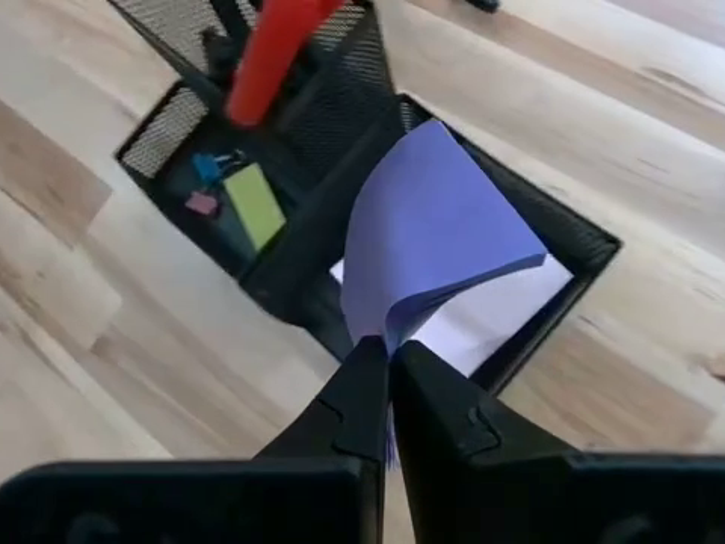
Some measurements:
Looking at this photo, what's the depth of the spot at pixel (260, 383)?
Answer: 24 cm from the camera.
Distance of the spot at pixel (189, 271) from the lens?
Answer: I'd say 26 cm.
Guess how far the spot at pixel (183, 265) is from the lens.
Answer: Depth: 27 cm.
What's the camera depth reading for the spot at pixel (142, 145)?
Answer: I'd say 25 cm.
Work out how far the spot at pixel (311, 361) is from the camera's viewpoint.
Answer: The camera is 24 cm from the spot at pixel (311, 361).
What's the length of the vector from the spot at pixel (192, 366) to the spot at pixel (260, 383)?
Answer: I get 4 cm.
